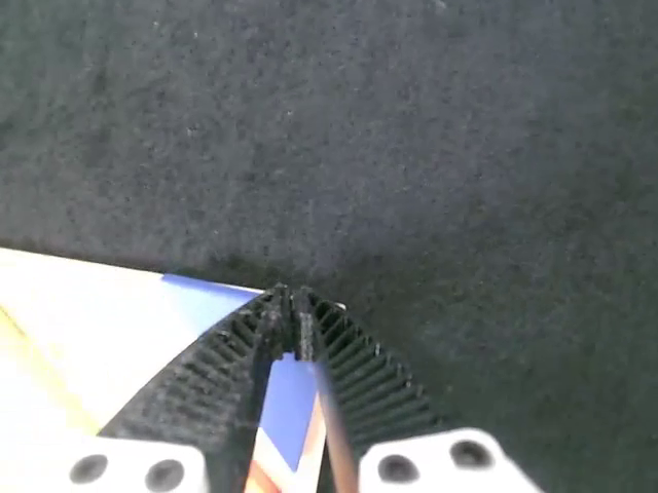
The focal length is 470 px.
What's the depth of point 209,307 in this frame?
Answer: 0.138 metres.
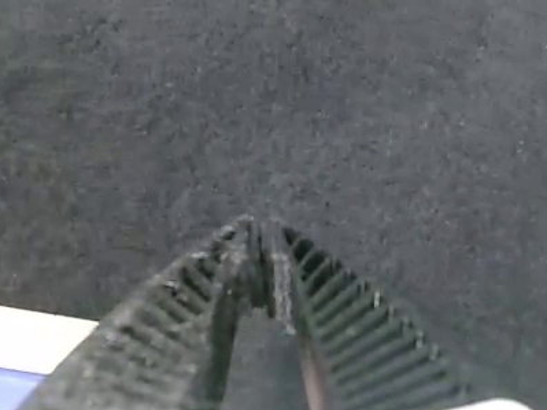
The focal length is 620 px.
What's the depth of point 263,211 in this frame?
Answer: 0.148 metres.
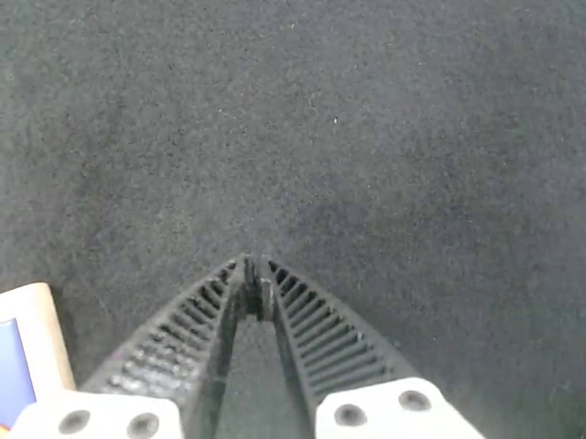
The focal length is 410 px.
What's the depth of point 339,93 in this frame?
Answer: 0.176 metres.
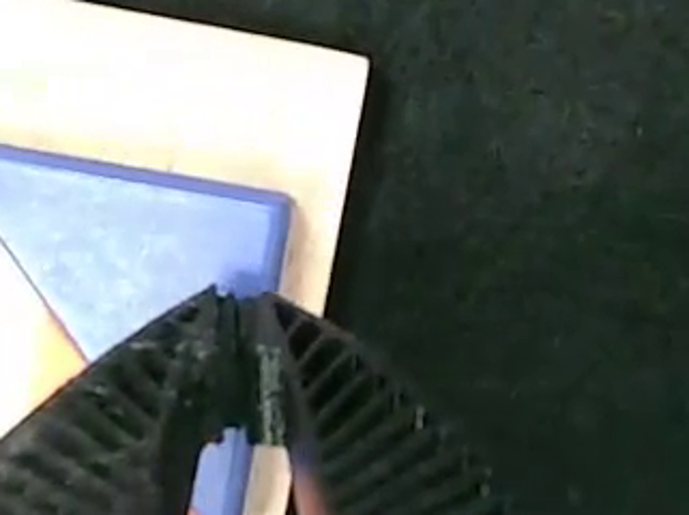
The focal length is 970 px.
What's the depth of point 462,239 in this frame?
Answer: 0.141 metres.
